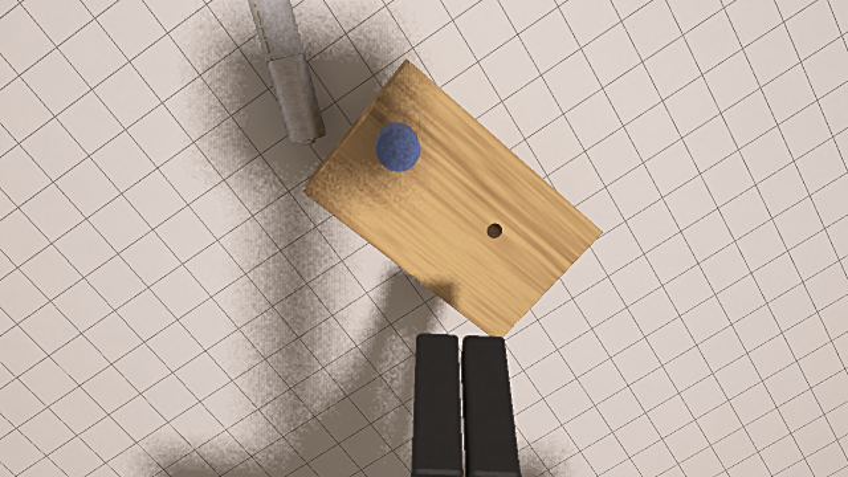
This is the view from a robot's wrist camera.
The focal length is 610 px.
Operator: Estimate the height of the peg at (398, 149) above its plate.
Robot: 1.0 cm
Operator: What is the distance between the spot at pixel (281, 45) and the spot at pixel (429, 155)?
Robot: 4.8 cm
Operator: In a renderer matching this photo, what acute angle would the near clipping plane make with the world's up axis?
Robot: 72 degrees
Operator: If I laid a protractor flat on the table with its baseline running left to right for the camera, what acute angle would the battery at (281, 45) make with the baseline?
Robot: 77 degrees
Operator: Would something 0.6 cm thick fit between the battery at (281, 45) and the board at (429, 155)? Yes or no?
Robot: No
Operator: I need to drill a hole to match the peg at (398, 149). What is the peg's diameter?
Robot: 1.1 cm
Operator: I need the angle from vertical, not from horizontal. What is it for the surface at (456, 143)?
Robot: 90 degrees
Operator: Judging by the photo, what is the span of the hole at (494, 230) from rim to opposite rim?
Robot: 0.4 cm
